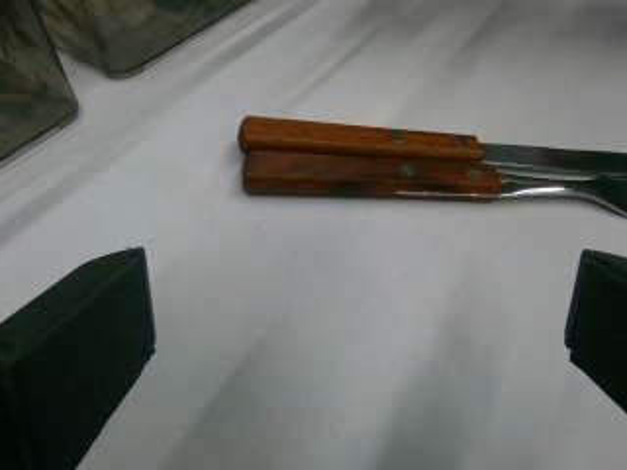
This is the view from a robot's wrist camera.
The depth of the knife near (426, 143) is 6.7 inches.
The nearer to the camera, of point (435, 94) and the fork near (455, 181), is the fork near (455, 181).
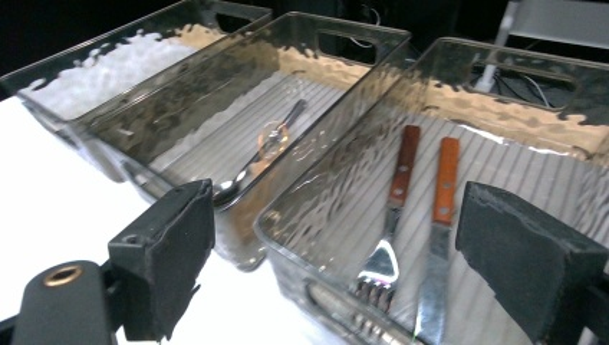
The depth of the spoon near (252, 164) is 11.8 inches.
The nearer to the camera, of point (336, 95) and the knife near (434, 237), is the knife near (434, 237).
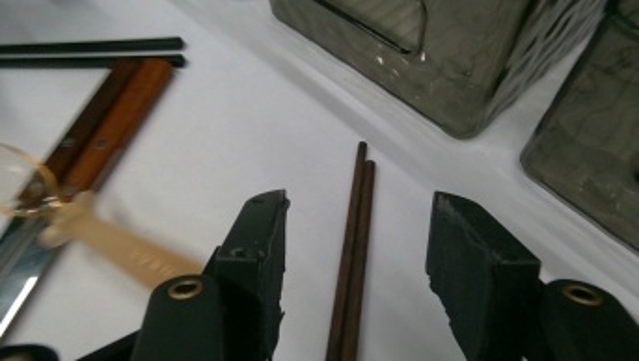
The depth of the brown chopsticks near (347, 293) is 6.1 inches.
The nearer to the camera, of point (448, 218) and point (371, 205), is point (448, 218).
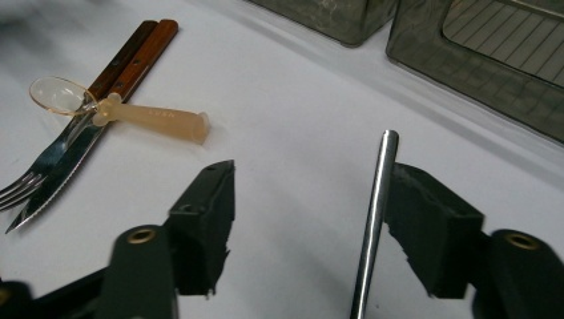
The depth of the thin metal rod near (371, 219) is 5.9 inches.
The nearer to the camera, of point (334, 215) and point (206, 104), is point (334, 215).
